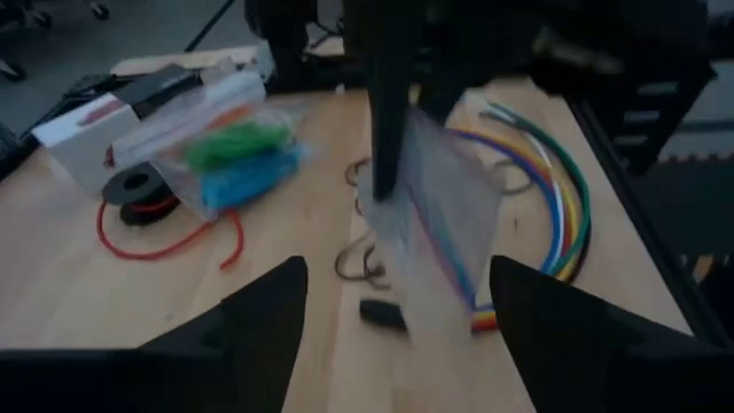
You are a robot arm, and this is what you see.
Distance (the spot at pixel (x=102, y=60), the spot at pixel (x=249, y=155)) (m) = 3.128
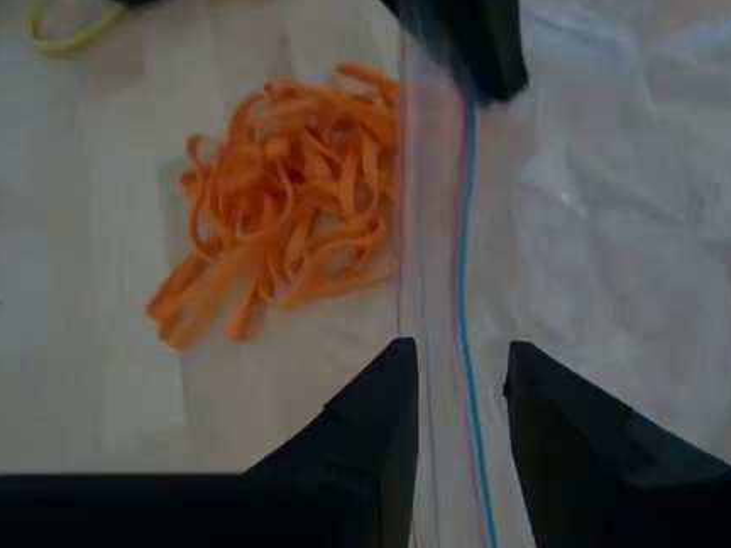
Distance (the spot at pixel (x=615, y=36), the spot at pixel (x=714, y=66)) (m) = 0.043
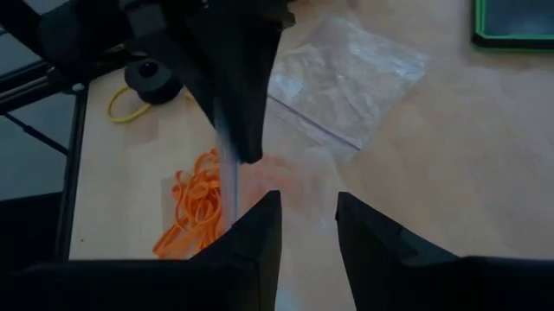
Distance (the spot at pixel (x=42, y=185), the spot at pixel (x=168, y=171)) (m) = 0.186
